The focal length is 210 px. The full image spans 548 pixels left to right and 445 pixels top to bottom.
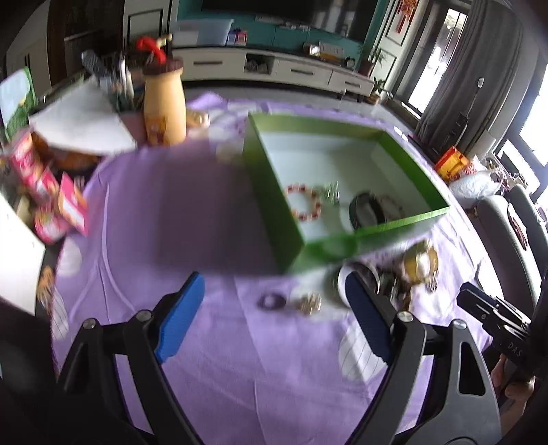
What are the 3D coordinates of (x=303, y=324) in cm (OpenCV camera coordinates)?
(2.9, 10.5, 18.4)

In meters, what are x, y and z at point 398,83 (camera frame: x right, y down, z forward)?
(1.724, -1.842, 2.087)

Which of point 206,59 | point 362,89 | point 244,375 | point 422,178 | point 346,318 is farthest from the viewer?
point 362,89

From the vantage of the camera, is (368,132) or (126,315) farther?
(368,132)

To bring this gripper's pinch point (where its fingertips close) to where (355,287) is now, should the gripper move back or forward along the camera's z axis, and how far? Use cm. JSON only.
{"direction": "back", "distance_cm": 3.0}

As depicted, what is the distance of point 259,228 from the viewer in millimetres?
241

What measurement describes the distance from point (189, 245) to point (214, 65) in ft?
5.594

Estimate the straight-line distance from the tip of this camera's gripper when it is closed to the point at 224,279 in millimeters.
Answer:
86

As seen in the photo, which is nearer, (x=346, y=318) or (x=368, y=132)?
(x=346, y=318)

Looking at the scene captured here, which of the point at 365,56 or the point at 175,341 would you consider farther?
the point at 365,56

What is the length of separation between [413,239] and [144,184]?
16.16 inches

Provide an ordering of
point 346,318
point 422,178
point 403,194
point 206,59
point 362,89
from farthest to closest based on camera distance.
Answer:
point 362,89
point 206,59
point 403,194
point 422,178
point 346,318

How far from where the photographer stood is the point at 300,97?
169.6 cm

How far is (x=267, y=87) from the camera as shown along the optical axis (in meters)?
1.657

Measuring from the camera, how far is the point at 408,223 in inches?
7.85

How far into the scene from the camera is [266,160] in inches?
8.18

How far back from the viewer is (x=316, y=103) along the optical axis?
1.683 metres

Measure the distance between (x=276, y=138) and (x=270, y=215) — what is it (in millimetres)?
150

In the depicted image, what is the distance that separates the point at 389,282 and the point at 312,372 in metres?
0.145

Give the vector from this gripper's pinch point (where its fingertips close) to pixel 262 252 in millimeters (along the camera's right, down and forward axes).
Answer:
(-12, 3, 93)

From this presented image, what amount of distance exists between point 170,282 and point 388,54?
2966 millimetres

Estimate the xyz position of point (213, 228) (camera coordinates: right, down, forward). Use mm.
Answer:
(-68, 13, 228)

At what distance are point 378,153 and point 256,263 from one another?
1.101 ft

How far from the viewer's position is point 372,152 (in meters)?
0.393

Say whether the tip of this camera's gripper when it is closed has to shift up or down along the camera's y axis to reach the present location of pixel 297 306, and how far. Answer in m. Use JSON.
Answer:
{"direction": "down", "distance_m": 0.053}

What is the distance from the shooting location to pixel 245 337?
0.545ft

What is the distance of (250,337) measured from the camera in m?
0.167
